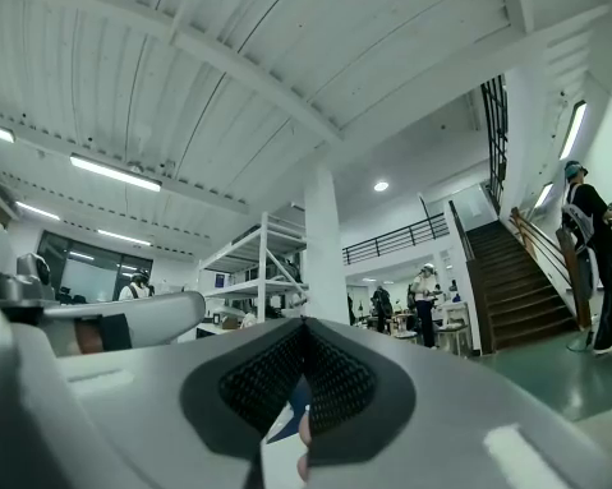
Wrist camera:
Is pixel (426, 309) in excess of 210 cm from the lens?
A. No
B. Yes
B
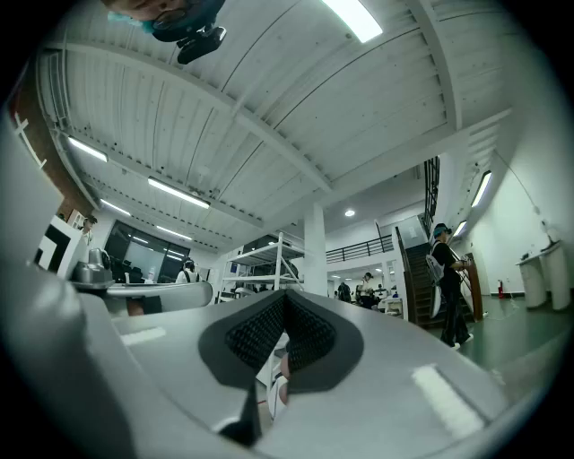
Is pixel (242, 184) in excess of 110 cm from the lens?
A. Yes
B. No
A
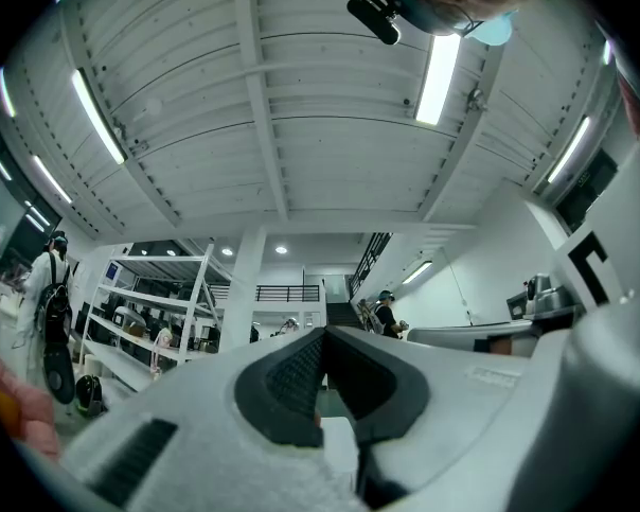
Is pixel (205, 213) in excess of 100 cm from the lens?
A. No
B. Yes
B
